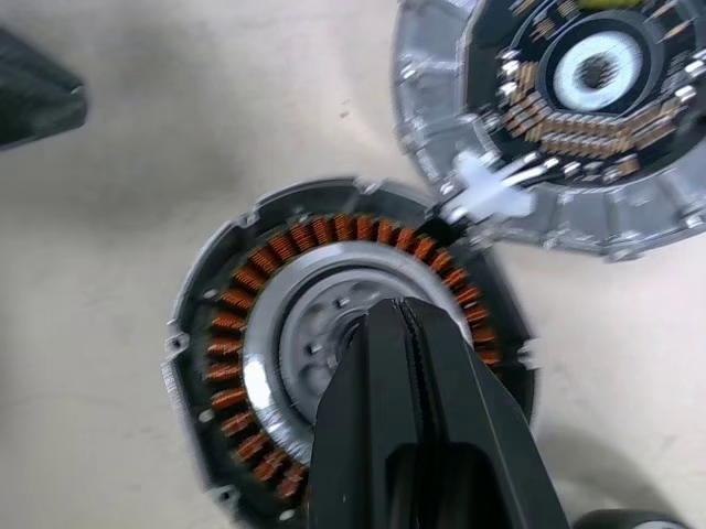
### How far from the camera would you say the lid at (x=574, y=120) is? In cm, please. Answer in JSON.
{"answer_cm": 10.6}

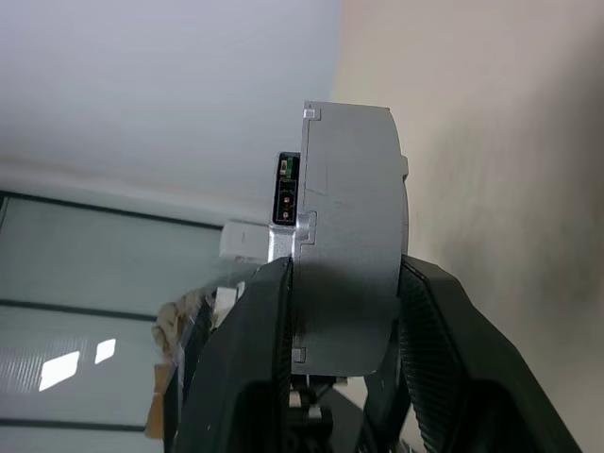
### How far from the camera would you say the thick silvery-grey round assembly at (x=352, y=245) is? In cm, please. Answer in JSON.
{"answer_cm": 9.0}

